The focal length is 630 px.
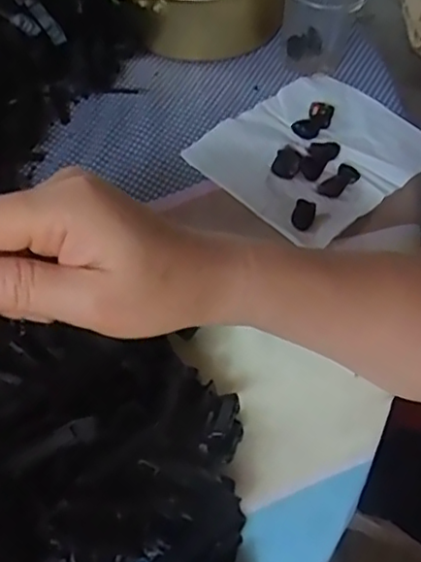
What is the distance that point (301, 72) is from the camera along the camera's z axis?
1.830 ft

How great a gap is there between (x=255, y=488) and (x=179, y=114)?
12.03 inches

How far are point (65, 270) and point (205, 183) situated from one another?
24.3 centimetres

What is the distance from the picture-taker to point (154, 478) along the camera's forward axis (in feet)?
0.934

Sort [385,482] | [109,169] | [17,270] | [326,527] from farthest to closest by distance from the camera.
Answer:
[385,482], [109,169], [326,527], [17,270]

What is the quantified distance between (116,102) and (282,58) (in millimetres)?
159

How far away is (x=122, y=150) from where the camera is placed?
0.496m

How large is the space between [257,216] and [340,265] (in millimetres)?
142

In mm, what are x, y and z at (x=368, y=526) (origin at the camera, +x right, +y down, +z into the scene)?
(120, 186, 488)

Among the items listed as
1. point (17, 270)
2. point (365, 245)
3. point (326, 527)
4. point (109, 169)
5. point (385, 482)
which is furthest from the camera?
point (385, 482)

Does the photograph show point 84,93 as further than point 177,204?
Yes

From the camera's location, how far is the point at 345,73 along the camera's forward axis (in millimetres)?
556

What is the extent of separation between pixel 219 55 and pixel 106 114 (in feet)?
0.454

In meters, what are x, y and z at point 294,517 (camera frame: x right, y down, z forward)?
(0.043, 0.121, 0.331)

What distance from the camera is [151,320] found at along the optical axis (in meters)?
0.242

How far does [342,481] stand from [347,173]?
0.739 feet

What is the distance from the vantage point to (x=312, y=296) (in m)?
0.289

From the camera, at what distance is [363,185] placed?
461 mm

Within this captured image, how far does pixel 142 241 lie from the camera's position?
233 millimetres

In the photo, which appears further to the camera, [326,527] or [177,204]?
[177,204]

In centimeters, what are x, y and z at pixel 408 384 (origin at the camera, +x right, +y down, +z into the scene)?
(10.7, 5.6, 34.0)

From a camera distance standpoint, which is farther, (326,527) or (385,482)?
(385,482)

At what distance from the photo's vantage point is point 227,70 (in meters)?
0.552
